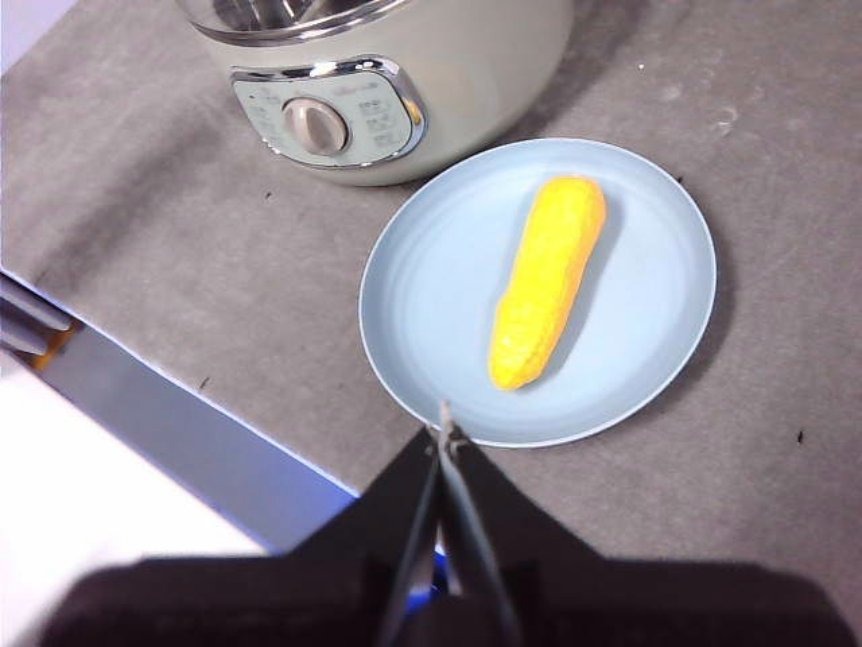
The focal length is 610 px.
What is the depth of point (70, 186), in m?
0.558
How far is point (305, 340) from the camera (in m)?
0.397
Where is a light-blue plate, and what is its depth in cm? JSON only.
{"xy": [435, 276], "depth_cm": 38.3}
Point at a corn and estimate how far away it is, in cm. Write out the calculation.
Position in the image: (567, 212)
Endpoints: (501, 388), (581, 178)
Apparent size = √((581 − 501)² + (388 − 178)²) = 225 px
Physical size ≈ 12.7 cm
Depth = focal length × physical size ÷ apparent size = 610 × 12.7 ÷ 225 = 34.4 cm
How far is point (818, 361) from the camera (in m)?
0.300
